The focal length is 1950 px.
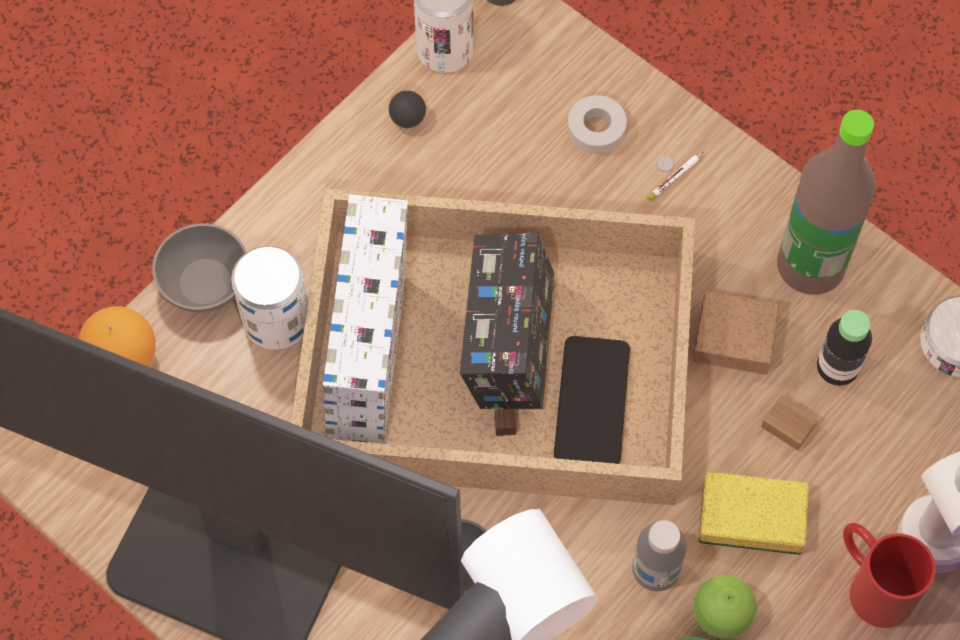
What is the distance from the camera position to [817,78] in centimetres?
303.4

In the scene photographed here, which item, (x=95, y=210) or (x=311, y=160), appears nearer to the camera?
(x=311, y=160)

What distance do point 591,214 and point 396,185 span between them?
24.0cm

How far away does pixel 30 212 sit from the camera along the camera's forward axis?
2940 millimetres

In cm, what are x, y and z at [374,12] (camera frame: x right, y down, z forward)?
(-16.7, -48.6, 309.0)

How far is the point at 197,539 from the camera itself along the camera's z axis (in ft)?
6.603

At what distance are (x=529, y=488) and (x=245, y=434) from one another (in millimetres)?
478

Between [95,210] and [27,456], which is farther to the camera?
[95,210]

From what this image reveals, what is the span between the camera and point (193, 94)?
3.027 m

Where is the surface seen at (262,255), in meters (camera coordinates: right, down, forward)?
(-0.227, -0.067, 2.039)

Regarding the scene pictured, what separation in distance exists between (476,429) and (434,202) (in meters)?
0.249

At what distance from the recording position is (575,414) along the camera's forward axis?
2.068 meters

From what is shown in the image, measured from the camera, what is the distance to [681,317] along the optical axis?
2045 mm

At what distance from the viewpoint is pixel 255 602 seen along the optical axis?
1.984 m

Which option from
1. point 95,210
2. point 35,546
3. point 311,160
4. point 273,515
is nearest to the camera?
point 273,515

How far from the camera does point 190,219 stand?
2.934 metres

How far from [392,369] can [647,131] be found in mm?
425
